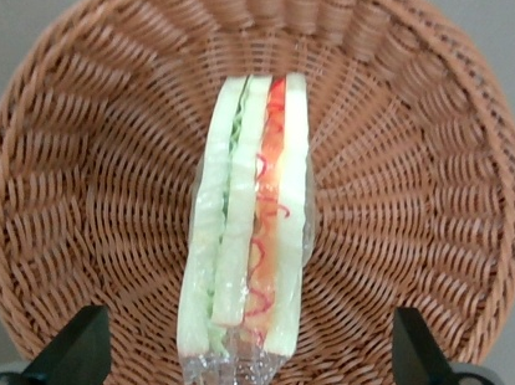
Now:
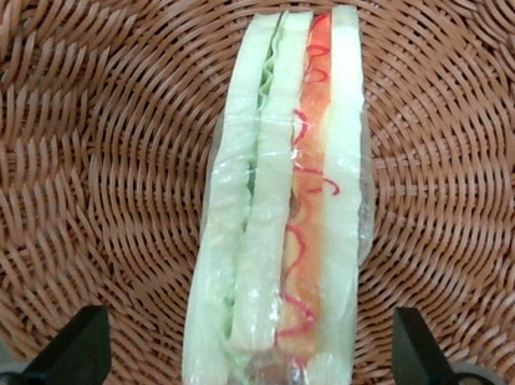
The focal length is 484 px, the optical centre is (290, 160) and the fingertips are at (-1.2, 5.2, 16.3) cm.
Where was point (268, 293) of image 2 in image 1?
[239, 284]
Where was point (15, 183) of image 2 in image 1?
[28, 208]
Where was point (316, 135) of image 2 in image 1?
[273, 173]
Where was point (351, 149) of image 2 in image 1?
[298, 183]
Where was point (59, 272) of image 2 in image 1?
[59, 283]
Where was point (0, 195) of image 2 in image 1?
[16, 218]
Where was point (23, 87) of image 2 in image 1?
[39, 131]
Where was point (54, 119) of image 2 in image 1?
[61, 156]
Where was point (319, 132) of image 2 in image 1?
[275, 171]
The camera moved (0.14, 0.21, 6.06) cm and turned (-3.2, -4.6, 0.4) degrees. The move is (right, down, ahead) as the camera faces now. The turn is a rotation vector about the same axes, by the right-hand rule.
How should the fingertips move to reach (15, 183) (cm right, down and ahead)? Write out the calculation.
In image 1: (28, 208)
Lens distortion: small
Without the rotation = (28, 208) rotated by (3.2, 4.6, -0.4) degrees = (77, 181)
Parallax in x = 77 - 15 = 62 px
Pixels from centre = 77 - 290 = -213 px
Depth = (focal length · move right - pixels from centre · move ahead) / parallax = (484 · 0.14 - (-213) · 6.06) / 62 = (67.76 - (-1290.78)) / 62 = 1358.54 / 62 = 21.9 cm
Right of the camera ≈ -12.6 cm
Down from the camera ≈ 1.0 cm
Offset = (right, down, depth) - fingertips = (-12.6, 1.0, 21.9) - (-1.2, 5.2, 16.3) = (-11.4, -4.2, 5.6) cm
Is that point where the fingertips would close? no
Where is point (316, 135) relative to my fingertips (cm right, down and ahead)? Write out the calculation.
In image 1: (273, 173)
Lens distortion: small
Without the rotation = (273, 173) rotated by (3.2, 4.6, -0.4) degrees = (312, 146)
Parallax in y = 146 - 135 = 11 px
Pixels from centre = 146 - 160 = -14 px
Depth = (focal length · move down - pixels from centre · move ahead) / parallax = (484 · 0.21 - (-14) · 6.06) / 11 = (101.64 - (-84.84)) / 11 = 186.48 / 11 = 17.0 cm
Right of the camera = (x - centre x) · depth / focal length = (316 - 290) · 17.0 / 484 = 0.9 cm
Down from the camera = (y - centre y) · depth / focal length = (135 - 160) · 17.0 / 484 = -0.9 cm
Offset = (right, down, depth) - fingertips = (0.9, -0.9, 17.0) - (-1.2, 5.2, 16.3) = (2.1, -6.1, 0.7) cm
Is that point where the fingertips would close? no
